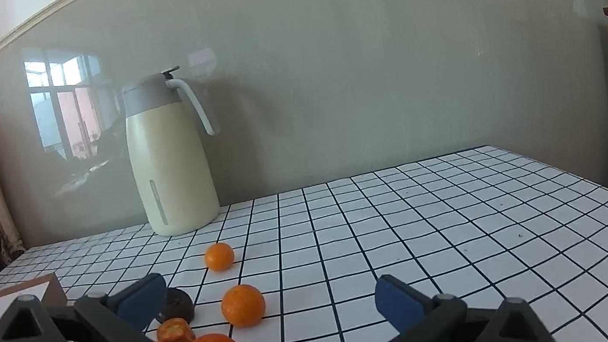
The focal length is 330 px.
**Question:** camera-relative depth of the dark round fruit at pixel (x=179, y=304) versus the cream thermos jug: closer or farther?
**Answer:** Closer.

**Question:** depth check: moving the cream thermos jug to the orange at pixel (x=241, y=302), does it go closer to the camera or farther from it?
**Answer:** Closer.

**Question:** Would the orange at pixel (x=241, y=302) be narrow enough for fingers opened to 9cm? Write 1 for yes and 0 for no.
**Answer:** 1

**Question:** answer left or right: which way must the cream thermos jug move to be horizontally centred in the image?
**Answer:** Right.

